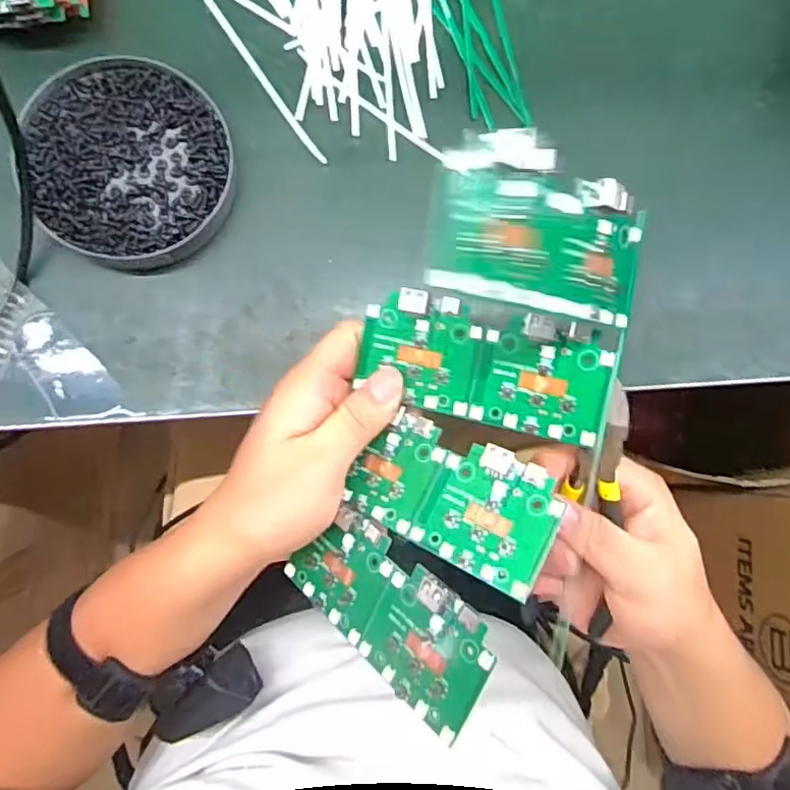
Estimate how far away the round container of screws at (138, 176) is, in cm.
34.8
